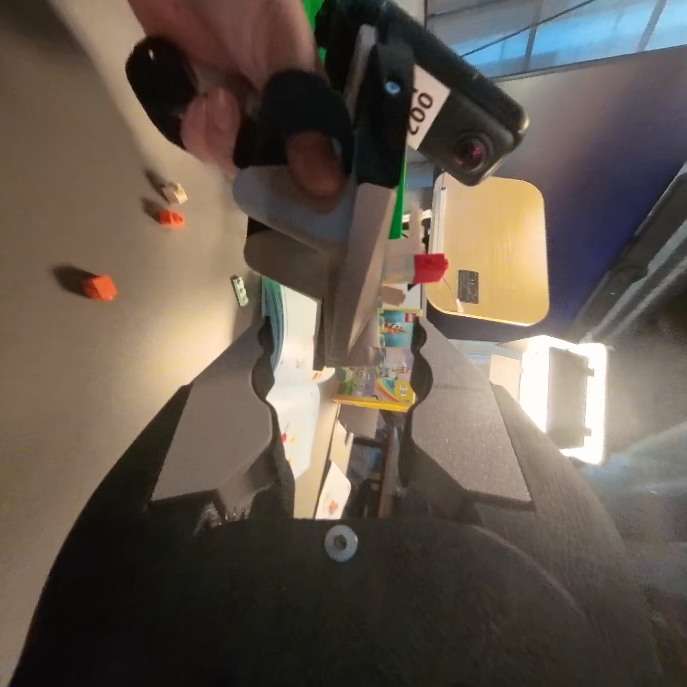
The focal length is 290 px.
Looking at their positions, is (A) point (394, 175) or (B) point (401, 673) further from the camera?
(A) point (394, 175)

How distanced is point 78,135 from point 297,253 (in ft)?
0.366

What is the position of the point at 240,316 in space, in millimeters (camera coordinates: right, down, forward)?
(-91, -24, 254)

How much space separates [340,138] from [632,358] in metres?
4.329

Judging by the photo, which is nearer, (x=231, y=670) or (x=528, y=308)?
(x=231, y=670)

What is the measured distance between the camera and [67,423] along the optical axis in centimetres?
13.7

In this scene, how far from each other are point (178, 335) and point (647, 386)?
4.187 m

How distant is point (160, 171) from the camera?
0.173m

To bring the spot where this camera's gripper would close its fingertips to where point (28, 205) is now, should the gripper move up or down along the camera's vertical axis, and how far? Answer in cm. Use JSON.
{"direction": "up", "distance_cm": 4.3}

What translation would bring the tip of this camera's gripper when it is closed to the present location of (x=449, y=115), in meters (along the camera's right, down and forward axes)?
(0.060, -0.114, 0.008)

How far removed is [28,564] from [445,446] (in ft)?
0.610

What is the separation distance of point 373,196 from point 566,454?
59.9 cm

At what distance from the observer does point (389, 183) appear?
103mm

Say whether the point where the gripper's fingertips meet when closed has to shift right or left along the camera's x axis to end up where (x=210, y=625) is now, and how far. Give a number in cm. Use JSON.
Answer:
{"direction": "left", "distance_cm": 1.9}

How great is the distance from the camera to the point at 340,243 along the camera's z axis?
106 mm

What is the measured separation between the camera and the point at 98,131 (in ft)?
0.464

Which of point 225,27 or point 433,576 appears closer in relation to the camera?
point 433,576

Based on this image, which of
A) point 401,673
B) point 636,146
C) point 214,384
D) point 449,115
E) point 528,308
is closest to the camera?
point 401,673

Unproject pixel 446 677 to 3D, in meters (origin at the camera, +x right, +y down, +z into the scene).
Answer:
(0.013, 0.043, 0.037)

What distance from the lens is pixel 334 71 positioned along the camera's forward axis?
16.1cm

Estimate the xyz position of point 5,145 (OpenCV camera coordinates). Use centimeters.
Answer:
(-13.1, -7.7, 11.2)

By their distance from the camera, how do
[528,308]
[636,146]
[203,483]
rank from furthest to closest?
[636,146], [528,308], [203,483]

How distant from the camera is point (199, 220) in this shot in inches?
8.03

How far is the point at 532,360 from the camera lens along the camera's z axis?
2.256 ft

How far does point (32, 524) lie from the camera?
0.126m

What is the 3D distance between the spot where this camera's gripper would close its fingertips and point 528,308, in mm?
530

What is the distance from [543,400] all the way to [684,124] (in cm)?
136.9
